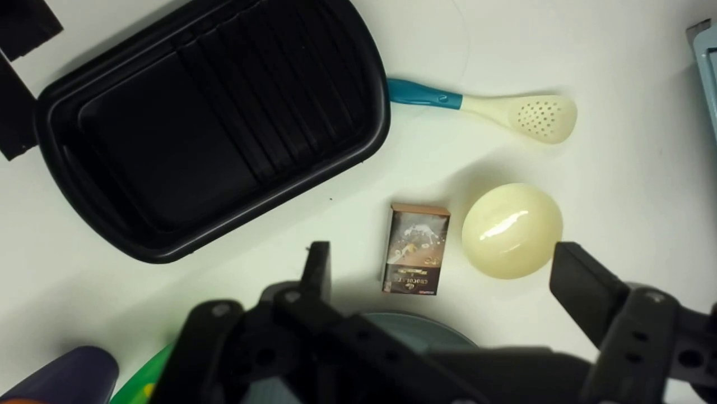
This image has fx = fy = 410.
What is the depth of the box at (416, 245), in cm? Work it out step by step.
True span ≈ 7.6 cm
Opposite edges: (411, 293), (421, 205)
Apparent span = √((421 − 411)² + (293 − 205)²) = 89 px
Depth = focal length × true span ÷ apparent span = 410 × 7.6 ÷ 89 = 35.0 cm
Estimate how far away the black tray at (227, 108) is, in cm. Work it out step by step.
True span ≈ 25.7 cm
Opposite edges: (64, 194), (368, 32)
Apparent span = √((368 − 64)² + (194 − 32)²) = 344 px
Depth = focal length × true span ÷ apparent span = 410 × 25.7 ÷ 344 = 30.6 cm
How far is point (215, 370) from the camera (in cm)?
8.8
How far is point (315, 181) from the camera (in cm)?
31.7
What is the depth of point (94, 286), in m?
0.367
